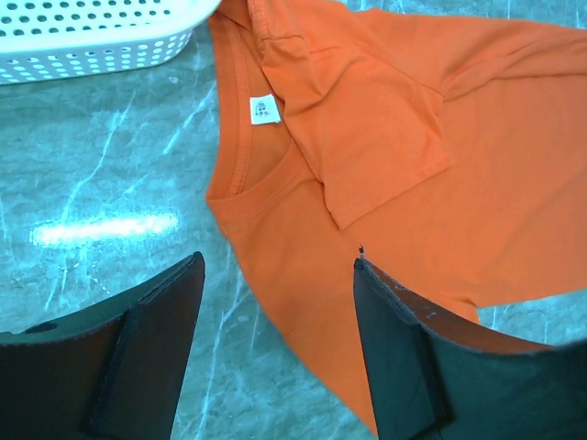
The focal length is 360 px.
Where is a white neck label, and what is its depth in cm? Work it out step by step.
Pixel: (263, 105)
Opposite edges: (263, 96), (266, 123)
Apparent size = √((266 - 263)² + (123 - 96)²) = 27 px
Physical size ≈ 2.6 cm
Depth = focal length · physical size / apparent size = 360 · 2.6 / 27 = 34.7 cm
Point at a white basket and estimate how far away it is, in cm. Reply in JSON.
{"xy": [51, 38], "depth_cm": 20.8}
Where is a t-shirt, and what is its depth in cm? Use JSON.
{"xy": [420, 139], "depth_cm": 37.6}
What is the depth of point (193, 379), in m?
0.292
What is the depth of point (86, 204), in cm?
28.1
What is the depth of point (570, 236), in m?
0.429
